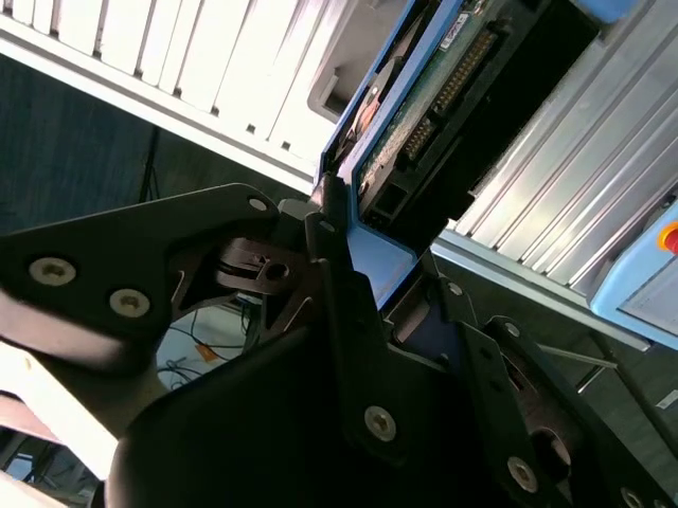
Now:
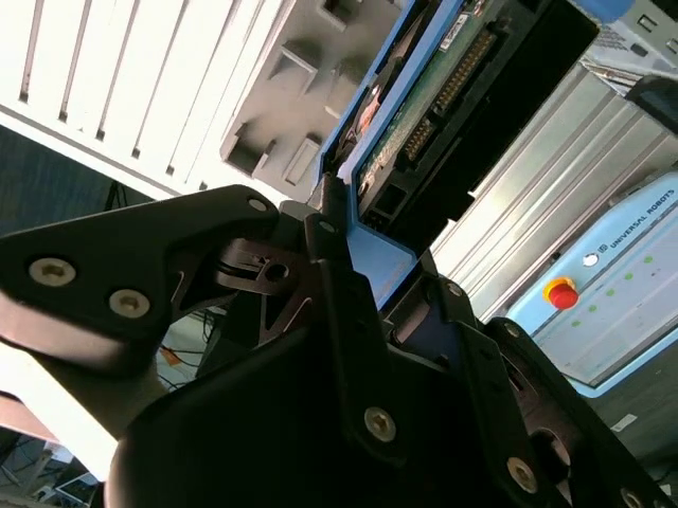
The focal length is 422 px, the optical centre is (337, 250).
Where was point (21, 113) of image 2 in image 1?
[93, 74]
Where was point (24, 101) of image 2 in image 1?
[96, 59]
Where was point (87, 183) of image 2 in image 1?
[116, 179]
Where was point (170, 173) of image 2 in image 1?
[250, 131]
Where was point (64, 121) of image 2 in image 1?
[137, 79]
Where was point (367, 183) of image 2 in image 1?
moved
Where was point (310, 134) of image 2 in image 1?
hidden
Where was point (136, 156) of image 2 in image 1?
[214, 114]
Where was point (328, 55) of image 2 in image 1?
out of view
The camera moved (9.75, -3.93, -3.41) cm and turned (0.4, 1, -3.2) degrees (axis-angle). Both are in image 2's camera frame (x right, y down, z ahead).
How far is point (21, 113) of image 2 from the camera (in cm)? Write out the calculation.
Match in image 1: (93, 74)
Lens distortion: small
Without the rotation = (93, 74) rotated by (-0.4, -1, 3.2) degrees = (94, 62)
Disparity in x = 94 - 21 = 73 px
Pixels from centre = 94 - 337 = -243 px
Depth = (focal length * move right - pixels from centre * move ahead) / disparity = (422 * 9.75 - (-243) * (-3.41)) / 73 = (4114.5 - 828.63) / 73 = 3285.87 / 73 = 45.0 cm
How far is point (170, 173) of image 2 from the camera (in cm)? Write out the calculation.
Match in image 1: (250, 131)
Lens distortion: small
Without the rotation = (250, 131) rotated by (-0.4, -1, 3.2) degrees = (249, 129)
Disparity in x = 249 - 170 = 79 px
Pixels from centre = 249 - 337 = -88 px
Depth = (focal length * move right - pixels from centre * move ahead) / disparity = (422 * 9.75 - (-88) * (-3.41)) / 79 = (4114.5 - 300.08) / 79 = 3814.42 / 79 = 48.3 cm
